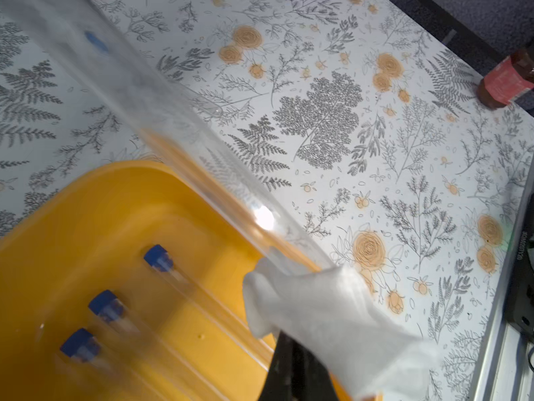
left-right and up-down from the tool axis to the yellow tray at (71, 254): 16.4 centimeters left, 2.0 centimeters down
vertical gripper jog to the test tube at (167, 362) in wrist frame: 9.6 centimeters down
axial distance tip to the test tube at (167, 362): 4.0 centimeters
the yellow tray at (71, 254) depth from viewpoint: 16.5 centimeters
